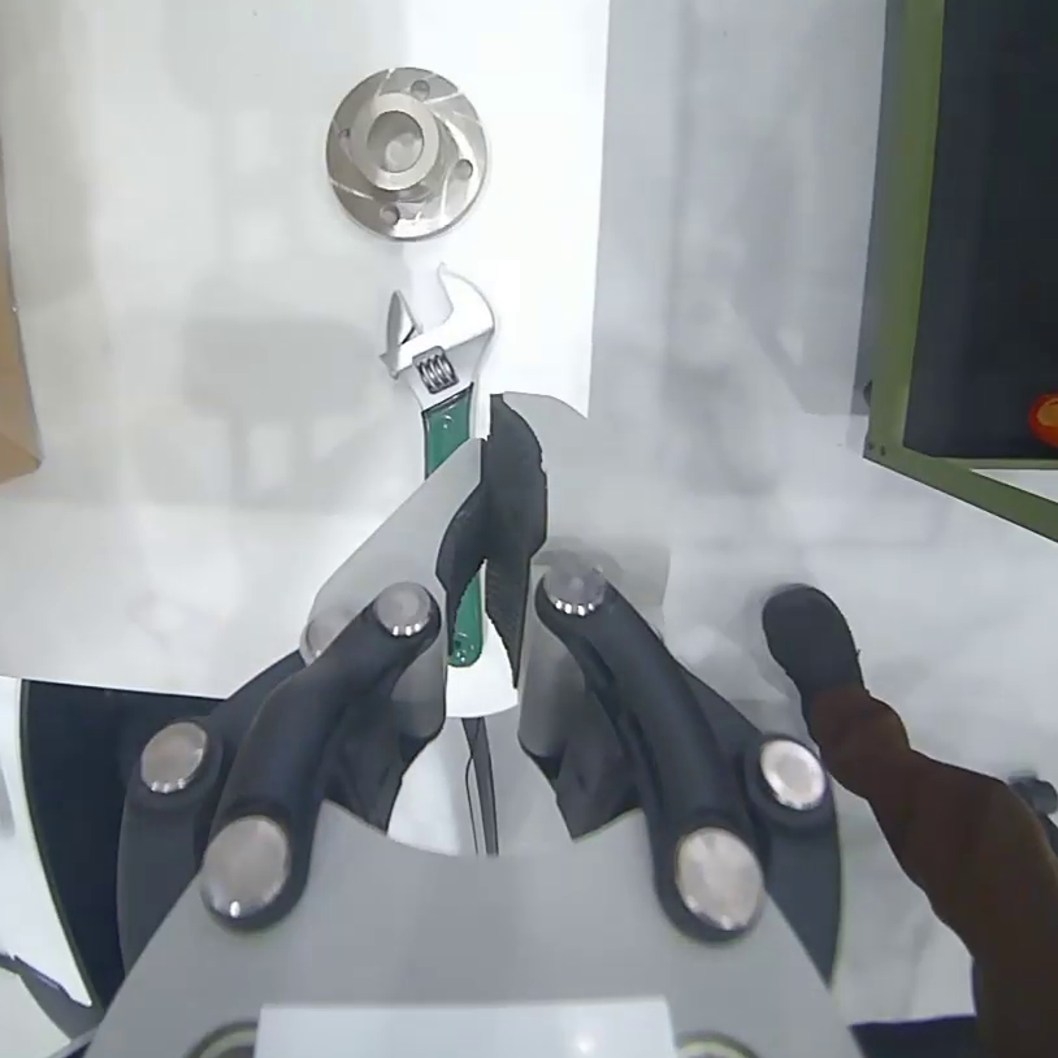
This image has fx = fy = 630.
The real width of the round metal flange disc at 407,141 is roughly 5.6 cm.
In this image, the depth of the round metal flange disc at 407,141 is roughly 20.7 cm.
